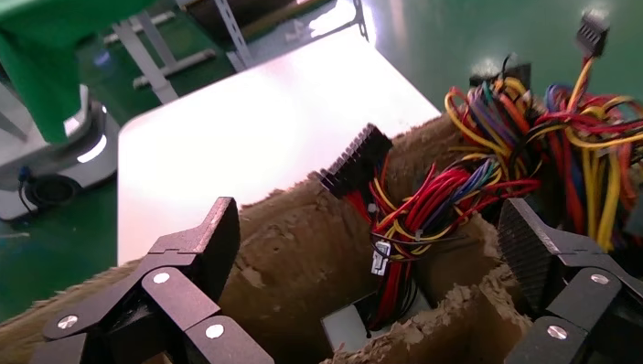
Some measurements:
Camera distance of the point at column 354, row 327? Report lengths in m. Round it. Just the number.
0.33
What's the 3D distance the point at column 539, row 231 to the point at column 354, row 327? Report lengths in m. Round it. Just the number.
0.24
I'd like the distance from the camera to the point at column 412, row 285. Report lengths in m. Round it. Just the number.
0.29
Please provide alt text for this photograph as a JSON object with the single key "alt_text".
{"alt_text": "Black gripper fingers above a worn cardboard box holding bundles of multicoloured cables with black connectors, with a white table and green floor behind."}
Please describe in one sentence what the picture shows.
The picture shows two black gripper fingers positioned over a torn brown cardboard container with bundles of colourful wires, beside a white table in a room with a green floor.
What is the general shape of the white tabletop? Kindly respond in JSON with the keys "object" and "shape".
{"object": "white tabletop", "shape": "rectangular with rounded corners"}
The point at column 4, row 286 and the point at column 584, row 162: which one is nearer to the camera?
point at column 584, row 162
